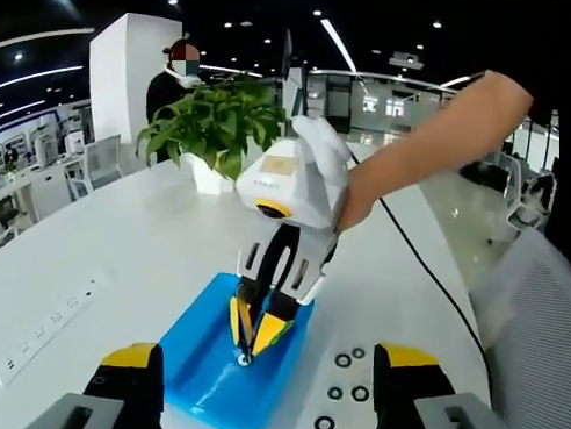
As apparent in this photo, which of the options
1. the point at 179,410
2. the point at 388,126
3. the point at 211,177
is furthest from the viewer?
the point at 388,126

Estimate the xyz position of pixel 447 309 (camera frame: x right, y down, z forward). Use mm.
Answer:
(244, 133, 286)

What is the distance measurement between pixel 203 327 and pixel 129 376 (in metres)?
0.206

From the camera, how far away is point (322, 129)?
6.09 inches

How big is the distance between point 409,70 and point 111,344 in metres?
6.596

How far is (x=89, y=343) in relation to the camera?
0.208m

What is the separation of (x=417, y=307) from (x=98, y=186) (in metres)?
2.538

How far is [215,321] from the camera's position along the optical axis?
26.7 cm

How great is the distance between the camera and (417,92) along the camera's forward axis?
4.801m

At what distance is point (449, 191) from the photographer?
10.857 feet

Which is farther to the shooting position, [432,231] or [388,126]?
[388,126]

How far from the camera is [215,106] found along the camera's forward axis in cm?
54.7

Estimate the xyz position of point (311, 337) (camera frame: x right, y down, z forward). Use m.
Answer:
(0.033, 0.143, 0.260)

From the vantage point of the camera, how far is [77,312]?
0.819 feet

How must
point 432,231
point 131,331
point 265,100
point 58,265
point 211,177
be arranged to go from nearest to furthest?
point 131,331, point 58,265, point 432,231, point 265,100, point 211,177

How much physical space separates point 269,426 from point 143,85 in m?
3.400

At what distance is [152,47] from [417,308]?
3.661 metres

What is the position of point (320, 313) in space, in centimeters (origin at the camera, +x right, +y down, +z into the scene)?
(4.7, 12.6, 29.7)

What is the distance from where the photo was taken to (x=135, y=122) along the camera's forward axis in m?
2.464

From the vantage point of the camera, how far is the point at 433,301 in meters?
0.304

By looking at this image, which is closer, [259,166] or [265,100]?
[259,166]

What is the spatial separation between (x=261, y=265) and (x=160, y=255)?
0.280m
